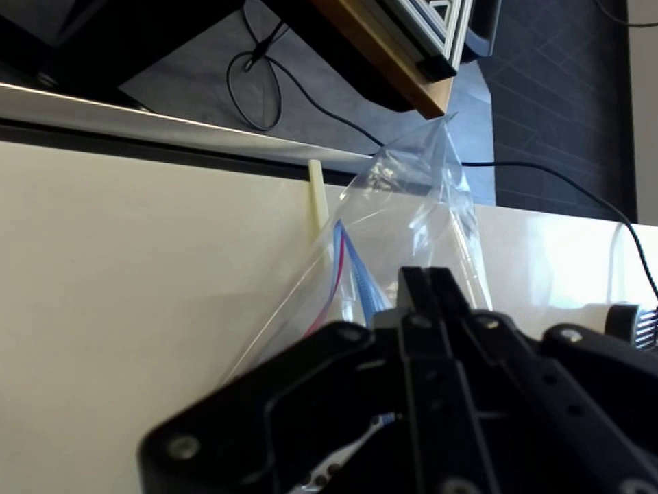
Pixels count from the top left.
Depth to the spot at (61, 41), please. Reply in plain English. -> Looks like 31.4 inches.
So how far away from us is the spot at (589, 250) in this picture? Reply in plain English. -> Looks like 29.6 inches.
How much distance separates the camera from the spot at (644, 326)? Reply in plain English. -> 32.3 inches or so.
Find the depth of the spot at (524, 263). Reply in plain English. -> I'd estimate 23.1 inches.
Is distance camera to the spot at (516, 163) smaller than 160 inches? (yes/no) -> Yes.
